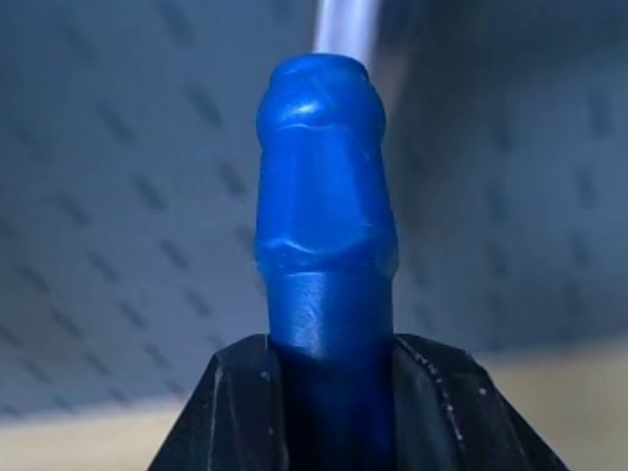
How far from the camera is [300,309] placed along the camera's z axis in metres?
0.095

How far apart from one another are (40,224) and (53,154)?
0.031 m

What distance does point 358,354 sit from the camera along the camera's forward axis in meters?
0.095

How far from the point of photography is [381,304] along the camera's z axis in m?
0.097

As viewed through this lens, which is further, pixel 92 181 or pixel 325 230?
pixel 92 181

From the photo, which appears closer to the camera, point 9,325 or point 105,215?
point 105,215

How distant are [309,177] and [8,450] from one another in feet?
0.862

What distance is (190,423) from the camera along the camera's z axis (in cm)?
8.0

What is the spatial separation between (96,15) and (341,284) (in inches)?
4.26

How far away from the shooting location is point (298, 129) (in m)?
0.103

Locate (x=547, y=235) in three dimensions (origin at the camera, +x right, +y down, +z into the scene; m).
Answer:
(0.069, 0.000, 0.217)

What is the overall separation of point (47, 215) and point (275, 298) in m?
0.141

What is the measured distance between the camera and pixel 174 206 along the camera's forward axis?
21.2 cm

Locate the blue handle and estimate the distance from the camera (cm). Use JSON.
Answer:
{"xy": [325, 277], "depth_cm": 9.4}

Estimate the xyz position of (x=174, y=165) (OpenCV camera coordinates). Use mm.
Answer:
(-39, -19, 200)

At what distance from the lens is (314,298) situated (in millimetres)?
94

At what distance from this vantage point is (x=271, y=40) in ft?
0.562

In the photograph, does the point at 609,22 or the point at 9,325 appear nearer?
the point at 609,22
